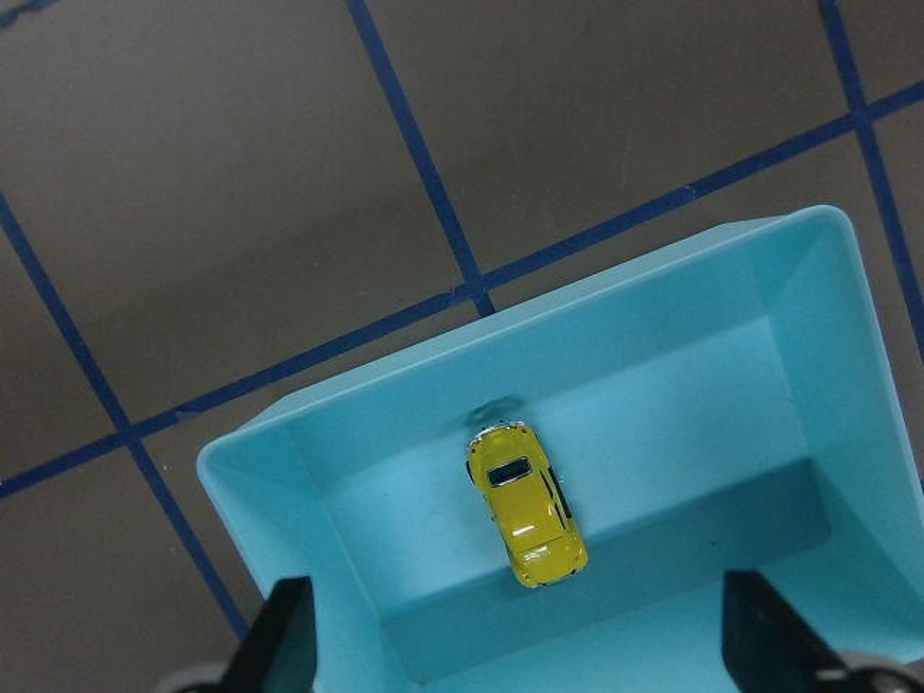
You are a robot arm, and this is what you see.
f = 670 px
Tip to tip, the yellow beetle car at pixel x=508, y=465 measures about 0.104 m.
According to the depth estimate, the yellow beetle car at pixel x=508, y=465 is 0.389 m from the camera.
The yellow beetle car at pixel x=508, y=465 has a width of 0.043 m.
